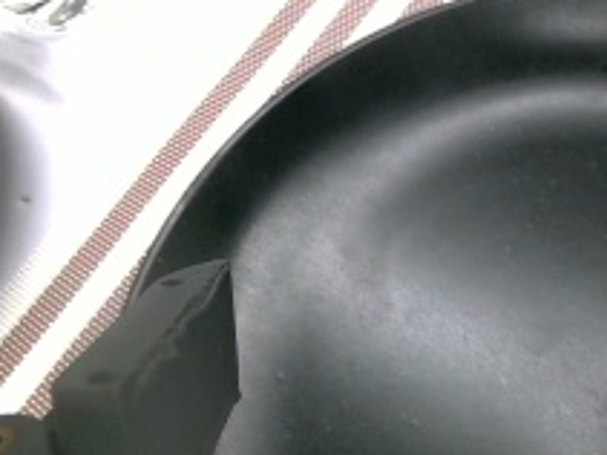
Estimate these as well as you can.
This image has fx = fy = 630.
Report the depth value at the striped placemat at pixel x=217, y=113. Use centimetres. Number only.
22.1
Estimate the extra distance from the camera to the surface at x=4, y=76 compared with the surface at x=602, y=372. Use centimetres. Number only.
14.0
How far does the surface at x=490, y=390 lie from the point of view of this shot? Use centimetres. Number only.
13.9
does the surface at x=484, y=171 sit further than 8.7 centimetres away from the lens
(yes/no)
Yes.
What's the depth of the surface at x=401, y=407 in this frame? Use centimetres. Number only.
14.3
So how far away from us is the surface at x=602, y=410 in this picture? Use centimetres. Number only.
12.8
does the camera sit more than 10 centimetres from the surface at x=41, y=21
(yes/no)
Yes.
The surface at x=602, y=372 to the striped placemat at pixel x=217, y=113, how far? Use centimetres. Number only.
14.9
